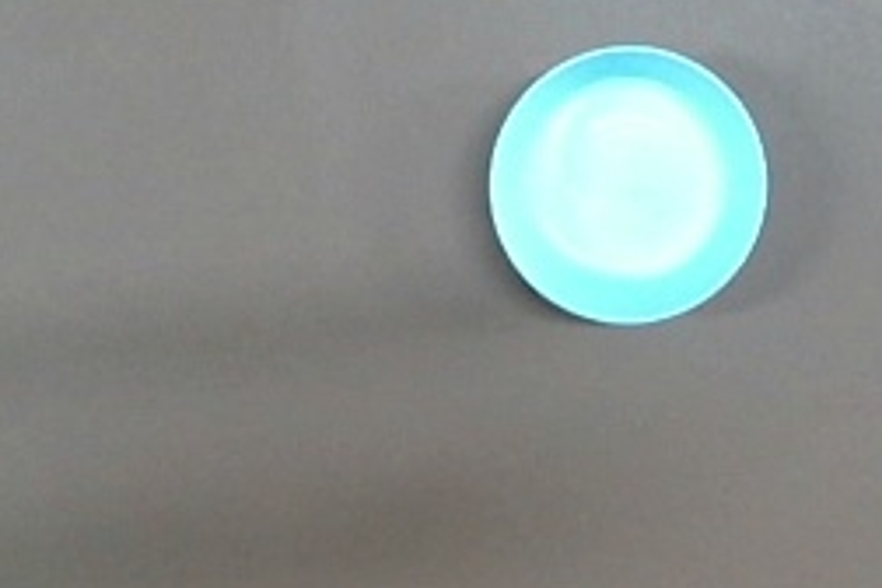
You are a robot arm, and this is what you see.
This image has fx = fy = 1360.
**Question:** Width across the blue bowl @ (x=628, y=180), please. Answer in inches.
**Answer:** That'd be about 4.8 inches.

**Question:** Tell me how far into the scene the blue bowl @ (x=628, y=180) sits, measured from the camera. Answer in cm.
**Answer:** Its depth is about 60.9 centimeters.

